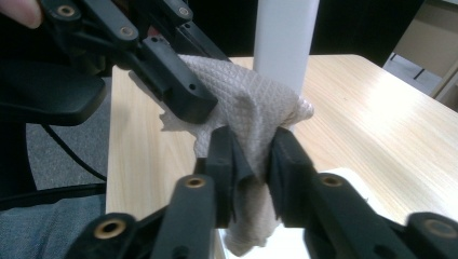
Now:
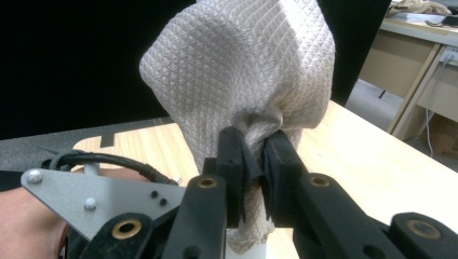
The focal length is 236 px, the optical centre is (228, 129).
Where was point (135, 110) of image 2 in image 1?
hidden
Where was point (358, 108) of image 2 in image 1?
hidden
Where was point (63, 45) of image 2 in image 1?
out of view
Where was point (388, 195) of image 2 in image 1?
[410, 139]
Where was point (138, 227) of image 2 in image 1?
on the gripper
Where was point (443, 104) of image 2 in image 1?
out of view
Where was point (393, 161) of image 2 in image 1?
[421, 113]
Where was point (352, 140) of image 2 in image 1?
[381, 92]
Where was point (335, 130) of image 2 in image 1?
[364, 82]
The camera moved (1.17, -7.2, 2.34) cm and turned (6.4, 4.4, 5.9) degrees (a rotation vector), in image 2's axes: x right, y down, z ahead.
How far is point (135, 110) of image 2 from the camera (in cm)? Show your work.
Match in image 1: hidden, so can't triangulate
Depth by eye ≈ 121.7 cm
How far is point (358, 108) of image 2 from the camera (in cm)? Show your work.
Match in image 1: hidden, so can't triangulate
Depth by eye ≈ 210.7 cm
